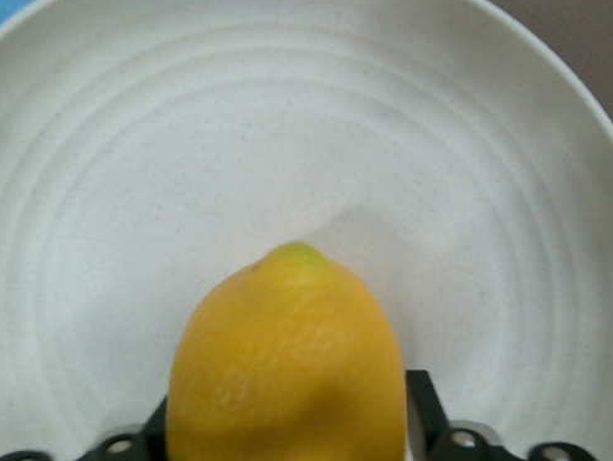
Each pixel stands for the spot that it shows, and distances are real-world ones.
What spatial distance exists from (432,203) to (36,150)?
12.1cm

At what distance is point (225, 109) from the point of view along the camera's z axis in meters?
0.150

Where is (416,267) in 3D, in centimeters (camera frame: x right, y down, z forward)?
(3.5, 1.2, 15.3)

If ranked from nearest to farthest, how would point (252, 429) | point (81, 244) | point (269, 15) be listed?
point (252, 429), point (269, 15), point (81, 244)

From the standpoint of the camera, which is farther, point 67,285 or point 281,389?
point 67,285

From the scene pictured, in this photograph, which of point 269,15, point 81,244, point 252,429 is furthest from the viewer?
point 81,244

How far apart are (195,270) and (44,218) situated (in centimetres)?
4.9

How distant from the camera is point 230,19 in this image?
13.4 cm

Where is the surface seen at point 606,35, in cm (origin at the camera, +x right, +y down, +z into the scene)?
(9.3, -6.1, 14.0)

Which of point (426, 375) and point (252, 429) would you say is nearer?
point (252, 429)

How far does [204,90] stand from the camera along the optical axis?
14.7cm

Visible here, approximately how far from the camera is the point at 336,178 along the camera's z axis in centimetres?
15.0

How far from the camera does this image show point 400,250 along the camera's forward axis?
15.3cm

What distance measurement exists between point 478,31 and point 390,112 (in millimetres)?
35

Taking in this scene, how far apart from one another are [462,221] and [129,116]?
108mm

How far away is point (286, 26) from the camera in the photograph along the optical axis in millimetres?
136

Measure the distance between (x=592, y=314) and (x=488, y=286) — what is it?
0.031 m

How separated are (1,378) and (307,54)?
138mm

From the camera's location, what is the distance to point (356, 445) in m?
0.106

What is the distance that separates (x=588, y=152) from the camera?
0.124 meters

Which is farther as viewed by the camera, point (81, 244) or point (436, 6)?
point (81, 244)

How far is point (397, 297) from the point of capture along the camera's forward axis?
0.156 m

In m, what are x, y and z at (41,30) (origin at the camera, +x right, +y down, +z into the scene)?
(-0.068, -0.052, 0.126)
